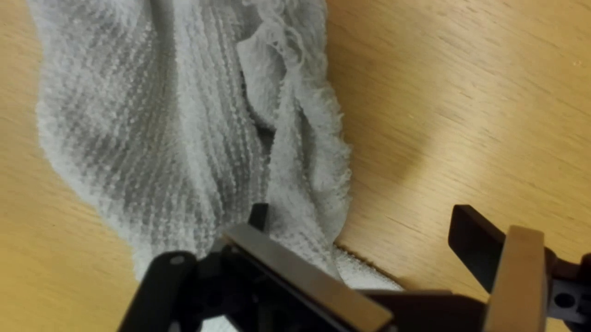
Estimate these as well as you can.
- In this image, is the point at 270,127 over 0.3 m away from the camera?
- No.
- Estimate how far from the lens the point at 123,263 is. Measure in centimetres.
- 23.5 cm.
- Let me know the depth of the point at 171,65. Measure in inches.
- 6.7 in.
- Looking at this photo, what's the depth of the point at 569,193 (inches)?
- 7.6 in.
